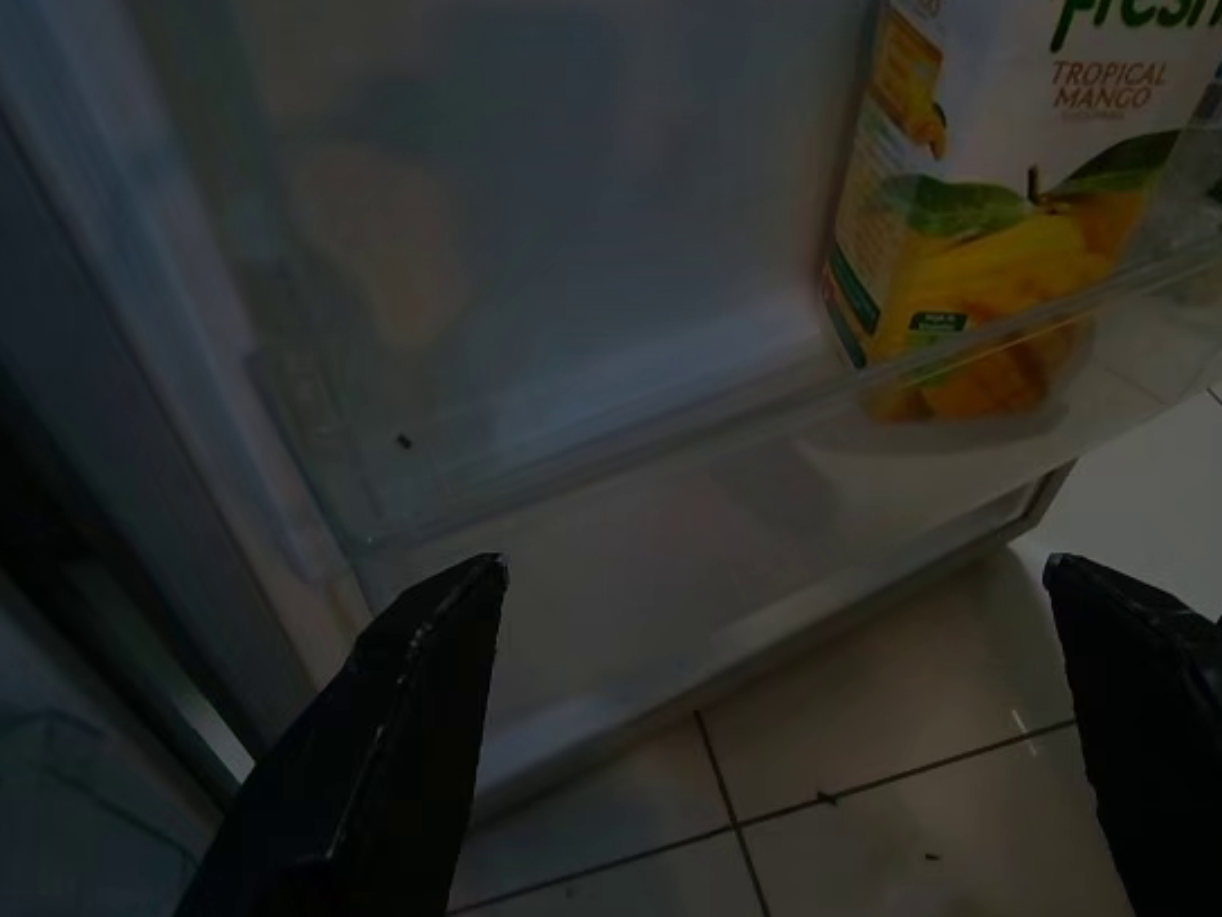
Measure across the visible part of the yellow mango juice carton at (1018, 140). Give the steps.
Real size ≈ 8.3 cm
Opposite edges: (860, 106), (1157, 170)
Size in pixels = √((1157 − 860)² + (170 − 106)²) = 304 px
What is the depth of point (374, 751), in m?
0.071
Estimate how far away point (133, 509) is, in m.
0.220
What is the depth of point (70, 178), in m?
0.149
